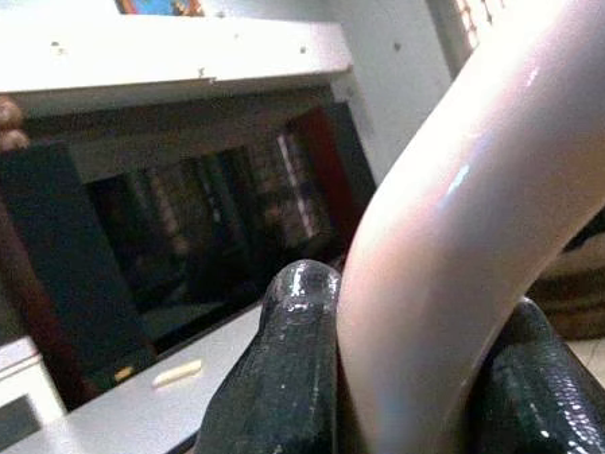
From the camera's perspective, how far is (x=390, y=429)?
6.6 cm

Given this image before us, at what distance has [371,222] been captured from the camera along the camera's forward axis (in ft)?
0.229

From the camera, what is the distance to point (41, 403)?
1.239m

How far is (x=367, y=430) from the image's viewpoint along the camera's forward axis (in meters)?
0.068

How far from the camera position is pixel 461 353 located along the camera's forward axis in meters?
0.063

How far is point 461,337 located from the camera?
0.203 ft

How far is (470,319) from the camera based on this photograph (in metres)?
0.061
